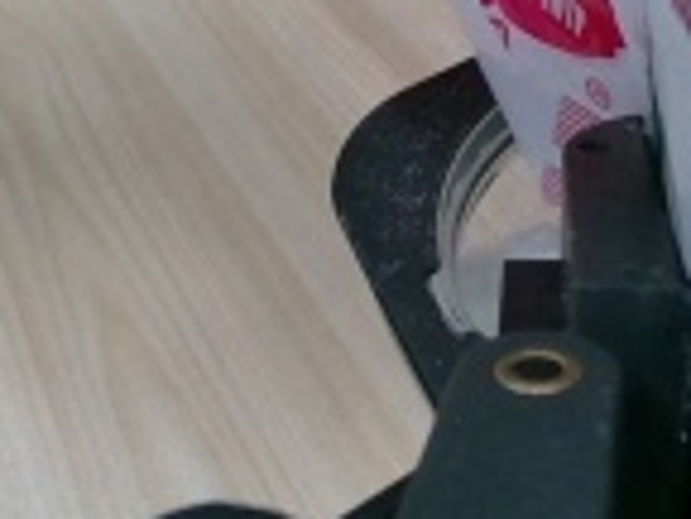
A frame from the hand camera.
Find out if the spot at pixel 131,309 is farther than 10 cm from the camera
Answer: yes
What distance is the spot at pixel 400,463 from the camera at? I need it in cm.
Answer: 21.0 cm
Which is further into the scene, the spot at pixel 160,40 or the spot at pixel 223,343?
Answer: the spot at pixel 160,40
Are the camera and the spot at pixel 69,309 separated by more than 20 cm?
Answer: yes
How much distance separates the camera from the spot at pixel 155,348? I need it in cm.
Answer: 24.4 cm
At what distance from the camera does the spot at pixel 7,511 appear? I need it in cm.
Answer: 23.1 cm
